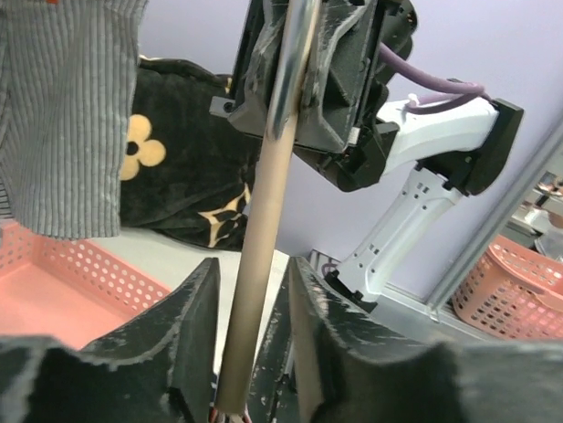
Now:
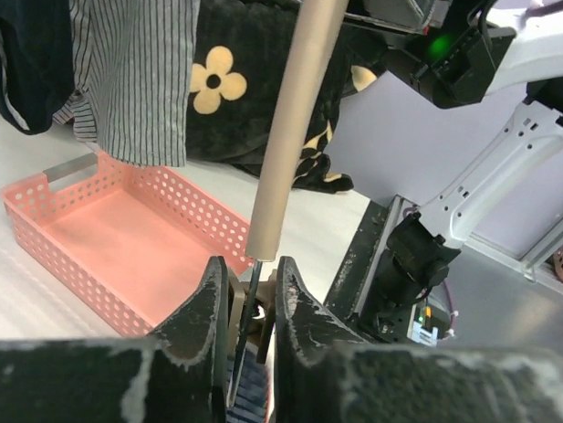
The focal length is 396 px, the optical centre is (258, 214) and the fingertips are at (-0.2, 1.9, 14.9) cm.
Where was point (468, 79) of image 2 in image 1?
[365, 168]
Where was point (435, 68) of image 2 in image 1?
[338, 160]
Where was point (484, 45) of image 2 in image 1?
[376, 141]
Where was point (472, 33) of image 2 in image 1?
[365, 132]
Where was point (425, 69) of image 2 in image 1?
[329, 161]
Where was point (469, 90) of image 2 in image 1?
[367, 176]
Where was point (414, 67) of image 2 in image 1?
[320, 158]
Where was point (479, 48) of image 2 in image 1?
[372, 145]
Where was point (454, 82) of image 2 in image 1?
[354, 172]
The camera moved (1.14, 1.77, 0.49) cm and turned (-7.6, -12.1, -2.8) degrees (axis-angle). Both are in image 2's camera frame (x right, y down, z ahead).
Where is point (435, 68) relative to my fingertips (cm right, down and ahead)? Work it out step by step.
Same point in image 1: (338, 160)
Lens distortion: too large to triangulate
Depth by eye ~ 28.0 cm
Right of the camera = (x - centre x) * depth / focal length = (435 - 258) * 28.0 / 396 = 12.5 cm
Down from the camera = (y - centre y) * depth / focal length = (68 - 214) * 28.0 / 396 = -10.3 cm
Offset = (right, down, depth) - fingertips = (12.5, -10.3, 28.0) - (-0.2, 1.9, 14.9) = (12.7, -12.2, 13.1) cm
Between the fingers? no
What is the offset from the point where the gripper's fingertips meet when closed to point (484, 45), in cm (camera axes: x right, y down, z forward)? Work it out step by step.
Same point in image 1: (376, 141)
Lens distortion: too large to triangulate
Depth by eye ~ 27.0 cm
Right of the camera ~ 15.6 cm
Down from the camera ~ -11.7 cm
Offset = (right, down, depth) - fingertips = (15.6, -11.7, 27.0) - (-0.2, 1.9, 14.9) = (15.8, -13.6, 12.1) cm
Between the fingers? no
